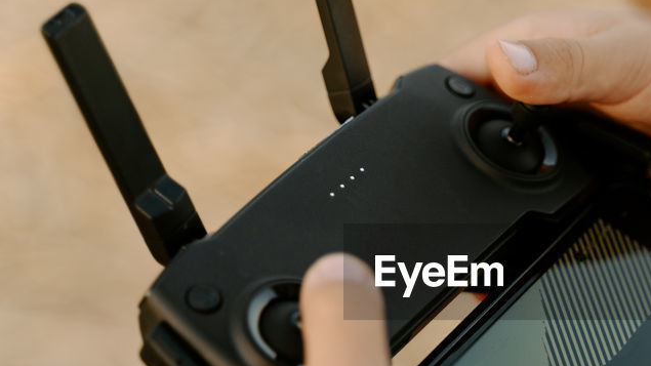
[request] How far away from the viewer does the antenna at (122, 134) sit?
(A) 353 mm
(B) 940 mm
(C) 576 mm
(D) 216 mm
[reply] A
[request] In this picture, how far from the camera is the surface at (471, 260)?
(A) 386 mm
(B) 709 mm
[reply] A
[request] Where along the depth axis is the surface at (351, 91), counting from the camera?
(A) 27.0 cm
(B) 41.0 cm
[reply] B
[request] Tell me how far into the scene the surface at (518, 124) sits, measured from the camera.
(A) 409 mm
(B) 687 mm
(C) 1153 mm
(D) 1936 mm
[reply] A
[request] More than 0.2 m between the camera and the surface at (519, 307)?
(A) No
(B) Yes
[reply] B
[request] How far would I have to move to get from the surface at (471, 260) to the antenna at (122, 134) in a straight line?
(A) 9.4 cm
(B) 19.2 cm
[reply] A
